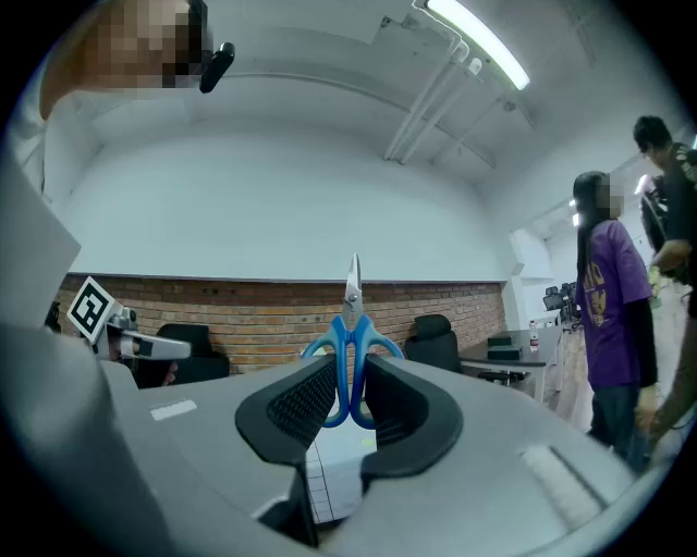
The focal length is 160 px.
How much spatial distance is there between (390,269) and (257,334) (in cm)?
95.3

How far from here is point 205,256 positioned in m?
0.748

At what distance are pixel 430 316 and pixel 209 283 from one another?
1561mm

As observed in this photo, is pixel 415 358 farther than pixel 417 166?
No

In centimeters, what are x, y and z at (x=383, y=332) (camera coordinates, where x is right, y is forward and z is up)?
(24.2, 112.5, -40.9)

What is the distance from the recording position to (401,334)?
45.80 inches

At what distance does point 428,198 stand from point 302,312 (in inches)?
65.15

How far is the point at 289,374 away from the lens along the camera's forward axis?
73mm

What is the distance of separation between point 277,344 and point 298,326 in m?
0.167

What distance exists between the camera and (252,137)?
1065mm

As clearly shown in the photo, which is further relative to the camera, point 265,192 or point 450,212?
point 450,212

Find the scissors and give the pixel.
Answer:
(351, 327)

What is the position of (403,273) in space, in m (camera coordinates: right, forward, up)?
(0.388, 1.159, 0.011)

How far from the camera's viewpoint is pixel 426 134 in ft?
4.074

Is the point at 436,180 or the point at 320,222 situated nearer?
the point at 320,222

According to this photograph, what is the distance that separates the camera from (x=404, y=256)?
3.968 feet

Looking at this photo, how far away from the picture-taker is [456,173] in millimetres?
2070

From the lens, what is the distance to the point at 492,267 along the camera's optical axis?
1.701m
